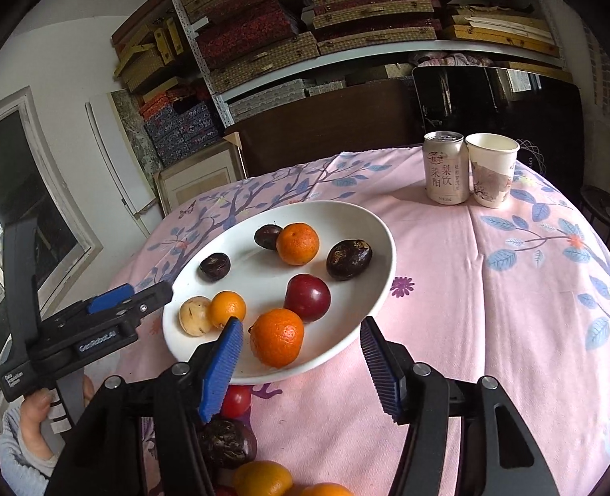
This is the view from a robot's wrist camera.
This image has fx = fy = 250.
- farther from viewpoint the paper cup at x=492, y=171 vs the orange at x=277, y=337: The paper cup
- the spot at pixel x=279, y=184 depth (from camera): 502 mm
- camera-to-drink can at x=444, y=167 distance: 256 mm
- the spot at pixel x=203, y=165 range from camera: 1189 mm
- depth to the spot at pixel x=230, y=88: 978 mm
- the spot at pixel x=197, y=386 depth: 66 mm
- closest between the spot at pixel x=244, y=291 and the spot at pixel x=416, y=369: The spot at pixel x=416, y=369
